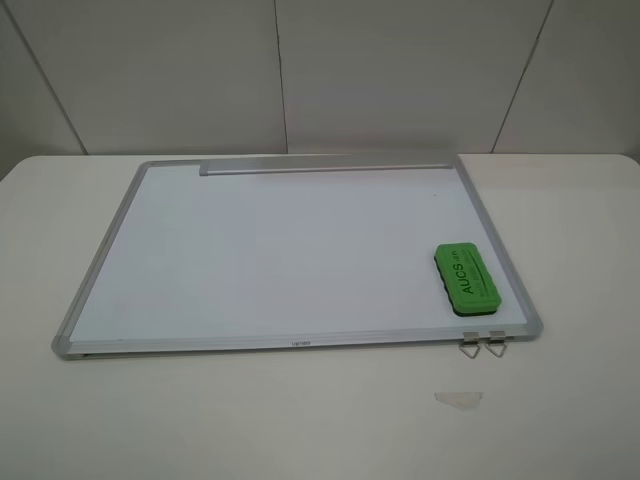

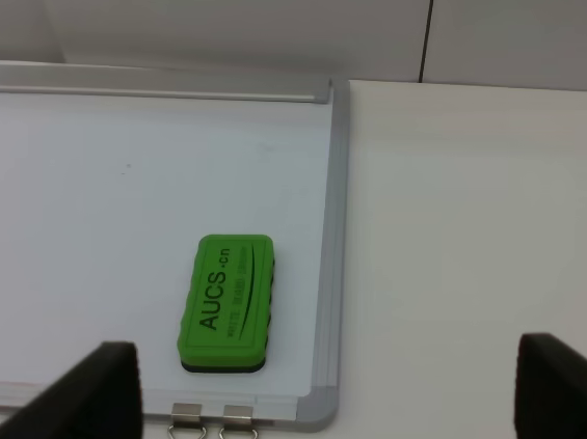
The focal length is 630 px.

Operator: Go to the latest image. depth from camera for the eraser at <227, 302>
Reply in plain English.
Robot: The depth at the eraser at <227, 302> is 44.5 centimeters.
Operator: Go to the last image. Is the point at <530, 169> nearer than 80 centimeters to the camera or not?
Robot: yes
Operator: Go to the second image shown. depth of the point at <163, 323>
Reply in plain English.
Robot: The camera sees the point at <163, 323> at a depth of 46.0 centimeters.
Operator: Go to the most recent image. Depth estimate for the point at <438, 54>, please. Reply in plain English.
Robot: The picture puts the point at <438, 54> at a depth of 64.2 centimeters.
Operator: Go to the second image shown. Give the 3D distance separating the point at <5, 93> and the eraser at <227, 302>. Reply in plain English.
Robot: The segment joining the point at <5, 93> and the eraser at <227, 302> has a length of 36.4 centimeters.
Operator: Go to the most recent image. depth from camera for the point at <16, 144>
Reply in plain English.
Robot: The picture puts the point at <16, 144> at a depth of 59.5 centimeters.
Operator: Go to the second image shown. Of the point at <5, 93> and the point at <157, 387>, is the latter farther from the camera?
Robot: no
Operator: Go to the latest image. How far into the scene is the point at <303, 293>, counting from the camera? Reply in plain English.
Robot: The picture puts the point at <303, 293> at a depth of 47.1 centimeters.
